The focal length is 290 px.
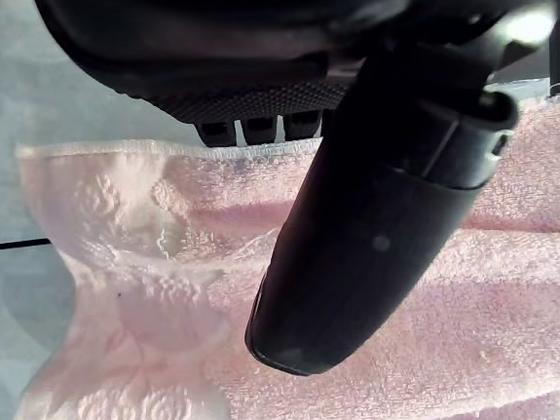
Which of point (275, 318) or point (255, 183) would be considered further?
point (255, 183)

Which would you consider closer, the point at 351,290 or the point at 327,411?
the point at 351,290

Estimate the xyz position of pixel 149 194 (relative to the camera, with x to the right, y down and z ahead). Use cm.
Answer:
(-8.3, -1.0, 18.9)

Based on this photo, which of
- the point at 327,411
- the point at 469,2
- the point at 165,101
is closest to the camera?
the point at 469,2

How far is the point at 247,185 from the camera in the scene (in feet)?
0.599

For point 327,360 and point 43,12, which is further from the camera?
point 327,360

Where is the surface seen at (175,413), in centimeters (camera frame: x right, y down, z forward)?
(-6.1, 11.9, 16.9)

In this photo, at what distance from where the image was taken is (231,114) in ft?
0.267

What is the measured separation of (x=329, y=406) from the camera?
0.518 feet

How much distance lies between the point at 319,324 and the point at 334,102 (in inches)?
2.10

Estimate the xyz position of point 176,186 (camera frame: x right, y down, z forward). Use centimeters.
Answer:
(-6.6, -1.5, 18.9)

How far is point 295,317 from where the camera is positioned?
69 millimetres

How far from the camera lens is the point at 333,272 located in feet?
0.196

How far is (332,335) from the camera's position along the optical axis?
6.8 centimetres

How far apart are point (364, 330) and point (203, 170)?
0.146 m

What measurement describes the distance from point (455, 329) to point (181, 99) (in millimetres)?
180

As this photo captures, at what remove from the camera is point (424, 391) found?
15.7 centimetres

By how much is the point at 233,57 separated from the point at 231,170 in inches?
5.14

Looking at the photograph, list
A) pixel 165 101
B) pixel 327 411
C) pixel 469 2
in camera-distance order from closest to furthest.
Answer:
pixel 469 2
pixel 165 101
pixel 327 411

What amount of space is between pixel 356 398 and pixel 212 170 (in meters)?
0.154

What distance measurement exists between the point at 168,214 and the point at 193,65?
0.488ft

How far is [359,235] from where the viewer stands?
54mm

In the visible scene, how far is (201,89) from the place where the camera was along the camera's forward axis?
64mm
